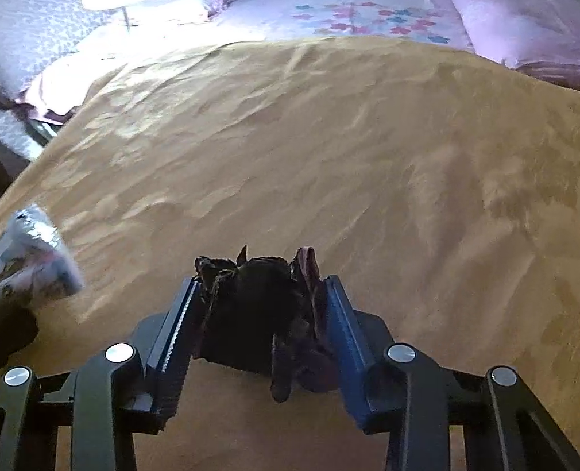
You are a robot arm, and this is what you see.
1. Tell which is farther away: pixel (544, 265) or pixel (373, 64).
pixel (373, 64)
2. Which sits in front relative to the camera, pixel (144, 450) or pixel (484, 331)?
pixel (144, 450)
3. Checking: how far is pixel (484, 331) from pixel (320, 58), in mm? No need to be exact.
approx. 262 millimetres
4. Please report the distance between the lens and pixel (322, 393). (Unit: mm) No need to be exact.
approx. 124 millimetres
